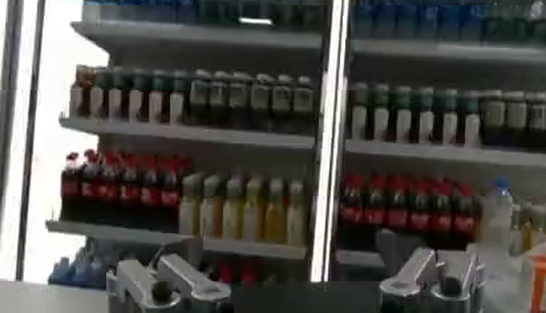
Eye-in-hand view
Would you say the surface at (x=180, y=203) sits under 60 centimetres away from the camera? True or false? false
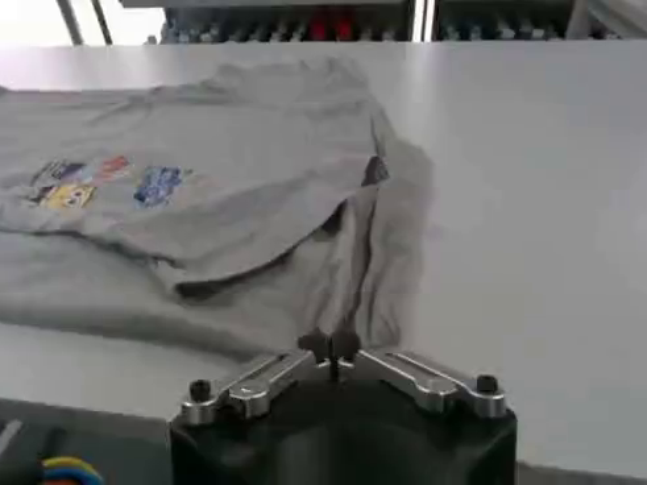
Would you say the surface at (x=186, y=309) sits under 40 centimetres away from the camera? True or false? true
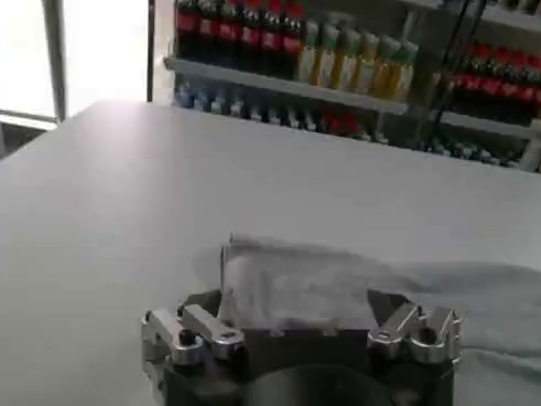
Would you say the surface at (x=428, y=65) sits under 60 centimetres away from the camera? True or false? false
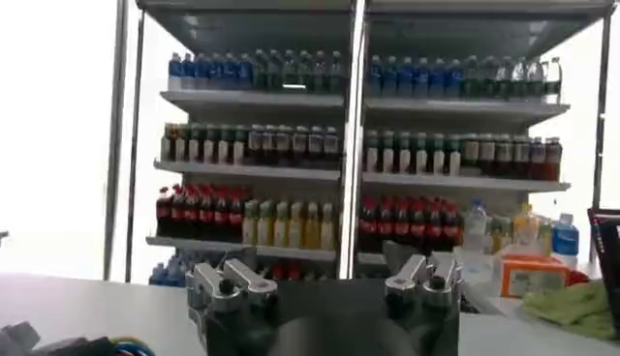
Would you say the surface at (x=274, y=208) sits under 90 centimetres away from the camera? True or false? false
